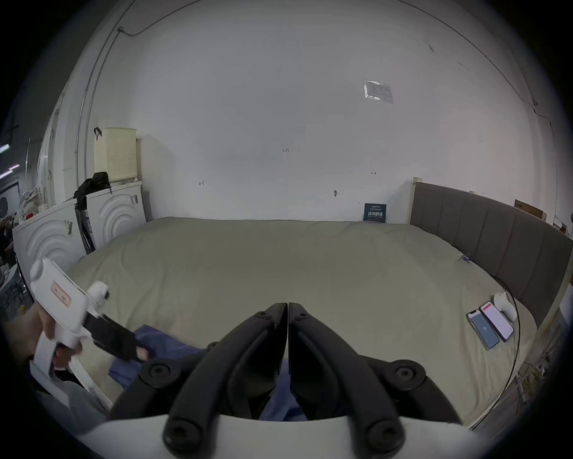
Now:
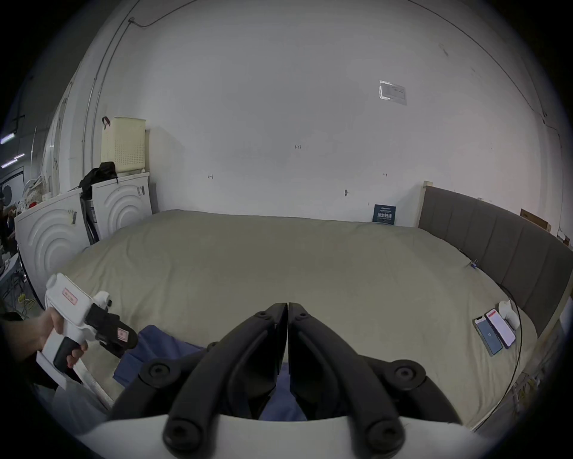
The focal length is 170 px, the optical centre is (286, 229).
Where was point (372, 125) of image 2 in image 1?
[359, 125]
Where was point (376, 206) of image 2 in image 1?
[366, 205]
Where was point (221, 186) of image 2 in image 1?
[213, 192]
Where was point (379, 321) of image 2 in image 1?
[367, 317]
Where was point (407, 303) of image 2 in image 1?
[396, 299]
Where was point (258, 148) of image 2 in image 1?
[247, 153]
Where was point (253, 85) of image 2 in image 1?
[241, 90]
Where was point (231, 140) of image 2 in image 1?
[221, 146]
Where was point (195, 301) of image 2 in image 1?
[188, 304]
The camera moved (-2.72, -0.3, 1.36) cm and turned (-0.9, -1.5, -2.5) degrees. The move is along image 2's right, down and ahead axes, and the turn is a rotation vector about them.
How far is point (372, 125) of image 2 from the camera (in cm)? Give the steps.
Match in image 1: (359, 125)
Lens distortion: too large to triangulate
Estimated depth ~ 89.7 cm
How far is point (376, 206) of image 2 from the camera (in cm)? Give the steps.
Match in image 1: (366, 205)
Lens distortion: too large to triangulate
Estimated depth ~ 107.4 cm
